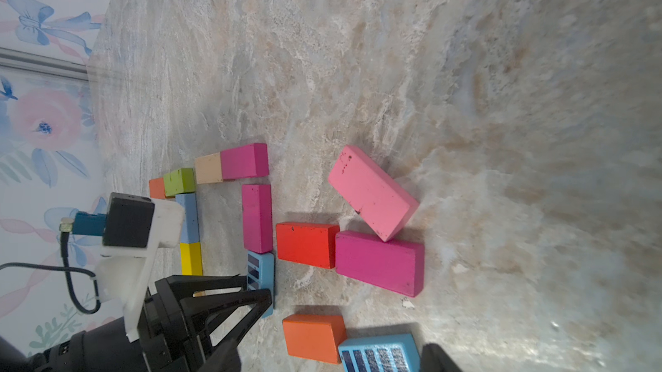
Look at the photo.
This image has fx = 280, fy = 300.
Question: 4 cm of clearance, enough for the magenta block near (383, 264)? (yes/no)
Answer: yes

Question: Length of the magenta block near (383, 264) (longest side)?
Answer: Estimated 6.3 cm.

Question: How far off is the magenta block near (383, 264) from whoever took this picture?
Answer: The depth is 18.2 cm.

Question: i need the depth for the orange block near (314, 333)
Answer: Its depth is about 22.9 cm.

